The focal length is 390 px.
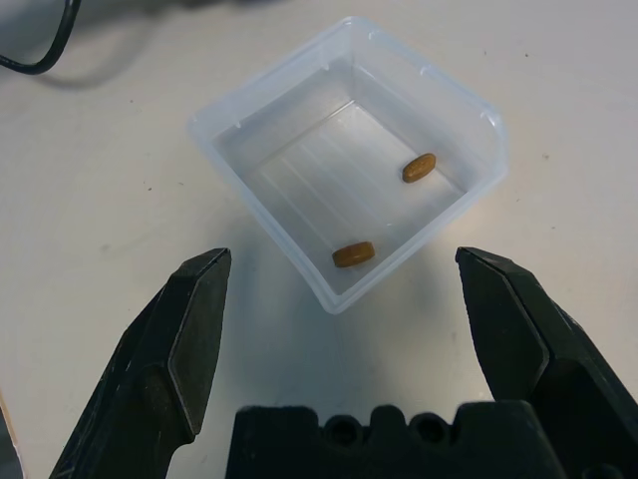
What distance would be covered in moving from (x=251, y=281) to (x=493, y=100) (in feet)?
0.510

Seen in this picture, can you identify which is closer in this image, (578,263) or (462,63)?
(578,263)

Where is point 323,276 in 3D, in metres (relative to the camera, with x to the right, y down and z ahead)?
(0.004, 0.016, 0.166)

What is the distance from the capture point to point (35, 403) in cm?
15.4

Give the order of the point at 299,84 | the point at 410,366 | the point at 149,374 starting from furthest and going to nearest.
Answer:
1. the point at 299,84
2. the point at 410,366
3. the point at 149,374

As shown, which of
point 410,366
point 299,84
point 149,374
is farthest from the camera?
point 299,84

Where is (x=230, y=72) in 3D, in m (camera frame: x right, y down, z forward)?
(-0.050, -0.101, 0.239)

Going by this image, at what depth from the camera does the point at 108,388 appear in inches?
2.81

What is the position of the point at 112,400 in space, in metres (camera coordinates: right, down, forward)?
(-0.036, 0.029, 0.069)

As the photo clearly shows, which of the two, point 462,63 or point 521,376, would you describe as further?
point 462,63

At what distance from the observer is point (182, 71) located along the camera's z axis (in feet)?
0.802

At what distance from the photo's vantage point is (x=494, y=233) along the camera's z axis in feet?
0.556

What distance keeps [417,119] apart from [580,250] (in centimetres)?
9.7

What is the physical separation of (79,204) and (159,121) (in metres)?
0.064

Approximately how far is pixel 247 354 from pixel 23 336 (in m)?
0.101

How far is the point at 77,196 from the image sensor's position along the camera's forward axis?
0.206 metres

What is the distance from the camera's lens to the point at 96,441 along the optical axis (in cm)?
6.3

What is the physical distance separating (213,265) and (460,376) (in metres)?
0.098

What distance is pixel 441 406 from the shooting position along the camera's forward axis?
0.140 m

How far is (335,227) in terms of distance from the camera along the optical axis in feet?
0.581

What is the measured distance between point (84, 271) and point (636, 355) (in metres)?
0.229

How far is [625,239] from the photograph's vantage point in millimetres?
162
